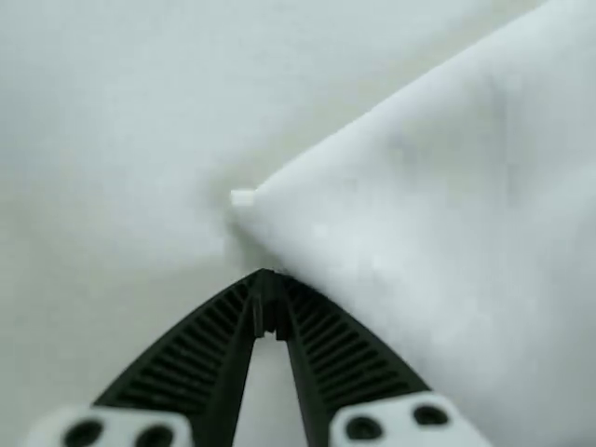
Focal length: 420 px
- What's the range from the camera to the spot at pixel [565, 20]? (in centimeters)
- About 12.9 centimetres.
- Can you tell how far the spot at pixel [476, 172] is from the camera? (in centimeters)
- About 13.7 centimetres.
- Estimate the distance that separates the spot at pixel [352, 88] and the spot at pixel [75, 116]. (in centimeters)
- About 9.1 centimetres.
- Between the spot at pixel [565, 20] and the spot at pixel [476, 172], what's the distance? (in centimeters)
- About 5.3 centimetres.
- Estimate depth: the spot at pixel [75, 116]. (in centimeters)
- About 13.9 centimetres.
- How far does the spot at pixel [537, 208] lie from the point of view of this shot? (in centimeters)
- About 13.8 centimetres.
